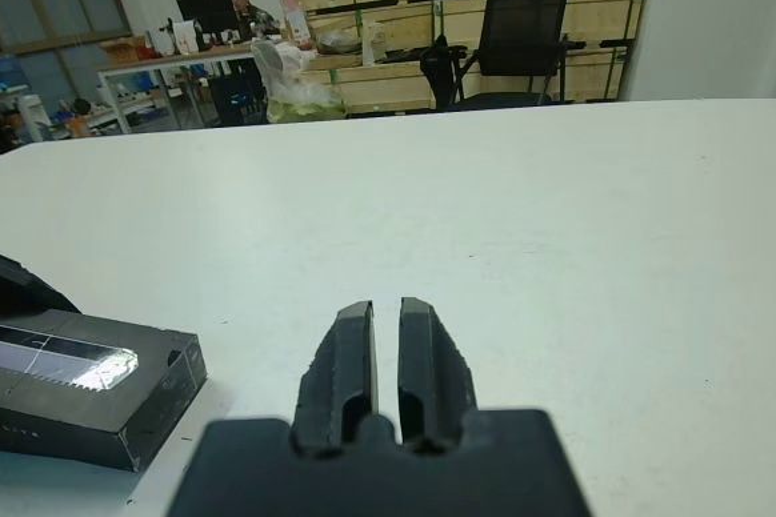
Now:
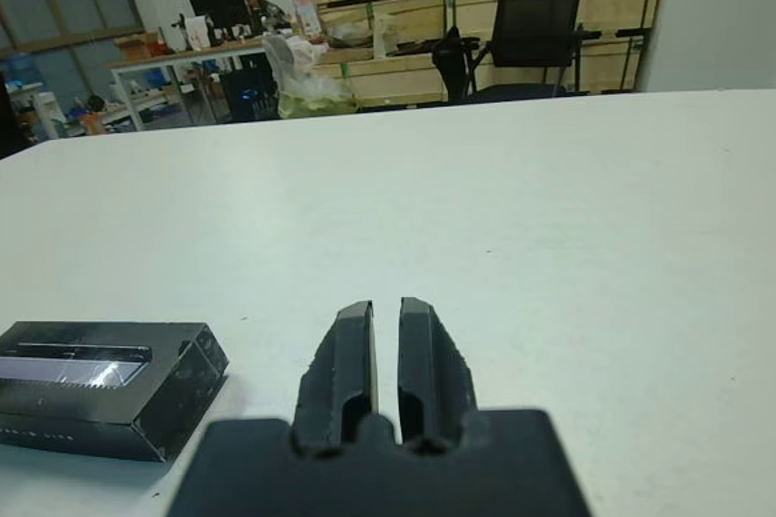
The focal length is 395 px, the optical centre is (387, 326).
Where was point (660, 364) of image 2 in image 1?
[638, 366]
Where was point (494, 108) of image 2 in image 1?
[481, 115]
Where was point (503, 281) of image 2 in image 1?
[486, 285]
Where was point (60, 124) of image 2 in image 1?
[45, 127]
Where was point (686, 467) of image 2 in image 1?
[663, 467]
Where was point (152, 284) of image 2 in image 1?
[133, 287]
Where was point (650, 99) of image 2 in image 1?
[633, 107]
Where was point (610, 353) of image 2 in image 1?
[589, 356]
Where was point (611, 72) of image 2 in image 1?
[595, 82]
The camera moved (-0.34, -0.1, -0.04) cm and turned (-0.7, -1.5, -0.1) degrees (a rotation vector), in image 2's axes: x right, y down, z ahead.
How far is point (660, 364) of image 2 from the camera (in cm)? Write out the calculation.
Same point in image 1: (638, 366)
Lens distortion: small
Corrected for the turn = (638, 366) rotated by (0.7, 1.5, 0.1) degrees = (652, 362)
Disparity in x = 652 - 660 = -8 px, too small to triangulate
Depth by eye: about 16.2 cm
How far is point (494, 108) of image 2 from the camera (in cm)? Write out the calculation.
Same point in image 1: (481, 115)
Lens distortion: small
Corrected for the turn = (481, 115) rotated by (0.7, 1.5, 0.1) degrees = (493, 107)
Disparity in x = 493 - 494 = -1 px, too small to triangulate
Depth by eye: about 53.3 cm
